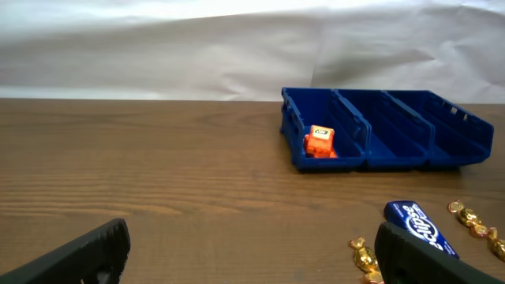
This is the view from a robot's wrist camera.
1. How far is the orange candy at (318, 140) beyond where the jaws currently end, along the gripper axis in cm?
28.7
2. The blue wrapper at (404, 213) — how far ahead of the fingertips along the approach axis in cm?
17.2
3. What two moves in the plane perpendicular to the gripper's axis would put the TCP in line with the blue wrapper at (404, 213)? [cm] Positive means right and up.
(+17.6, -13.5)
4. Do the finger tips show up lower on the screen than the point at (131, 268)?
no
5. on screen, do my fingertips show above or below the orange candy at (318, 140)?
below
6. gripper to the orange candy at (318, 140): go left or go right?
right
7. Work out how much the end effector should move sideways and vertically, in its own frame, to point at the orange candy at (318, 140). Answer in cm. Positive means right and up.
(+9.1, -9.8)
